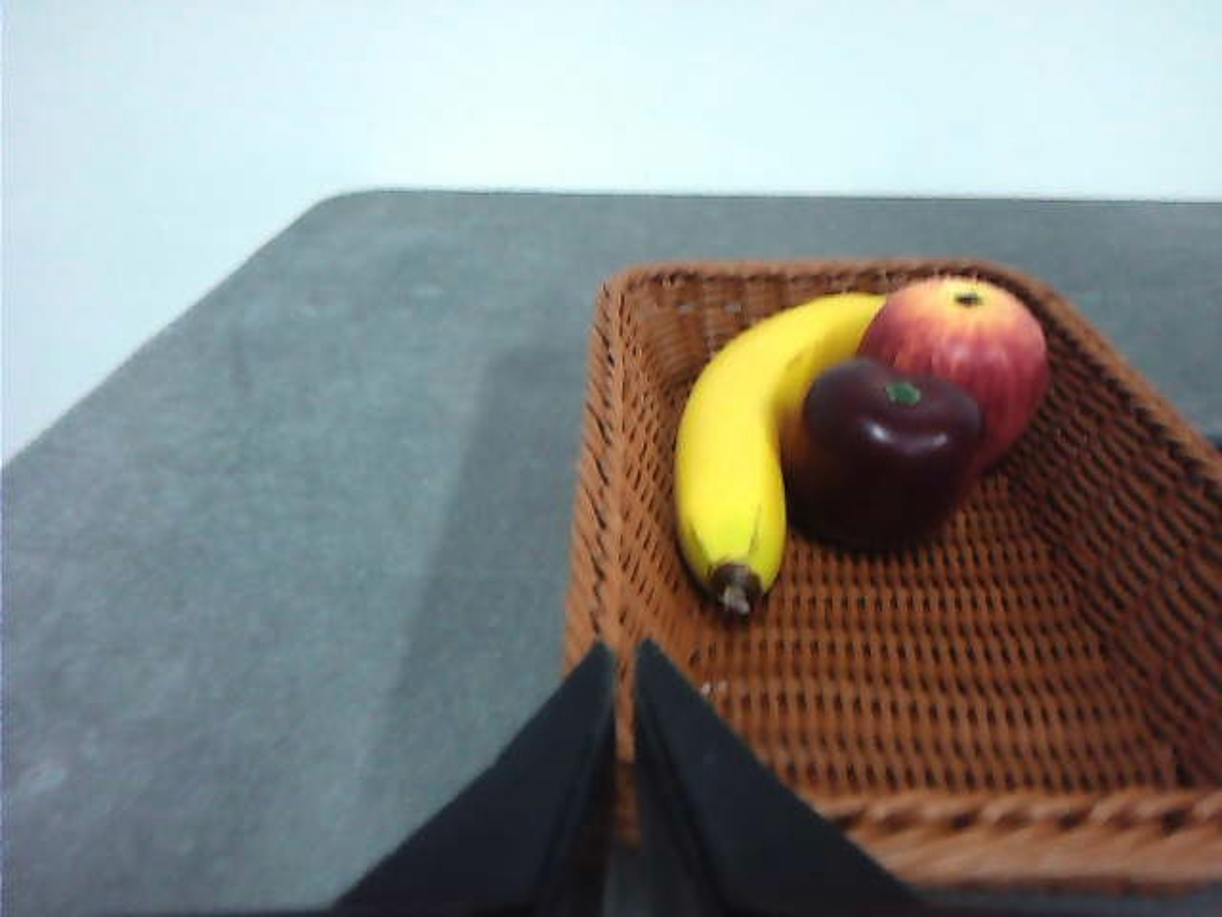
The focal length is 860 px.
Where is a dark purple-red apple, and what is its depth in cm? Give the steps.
Pixel: (883, 449)
Opposite edges: (856, 548), (907, 376)
Apparent size = √((907 − 856)² + (548 − 376)²) = 179 px
True size ≈ 5.9 cm
Depth = focal length × true size ÷ apparent size = 860 × 5.9 ÷ 179 = 28.3 cm
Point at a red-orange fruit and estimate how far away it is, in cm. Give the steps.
Pixel: (965, 344)
Opposite edges: (900, 289), (1030, 417)
Apparent size = √((1030 − 900)² + (417 − 289)²) = 182 px
True size ≈ 6.7 cm
Depth = focal length × true size ÷ apparent size = 860 × 6.7 ÷ 182 = 31.7 cm
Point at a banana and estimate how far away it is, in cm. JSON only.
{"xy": [736, 449], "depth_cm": 28.6}
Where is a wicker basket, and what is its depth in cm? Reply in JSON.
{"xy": [955, 747], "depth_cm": 23.7}
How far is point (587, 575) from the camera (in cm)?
21.8
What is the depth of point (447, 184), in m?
0.693
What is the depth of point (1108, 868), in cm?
15.5
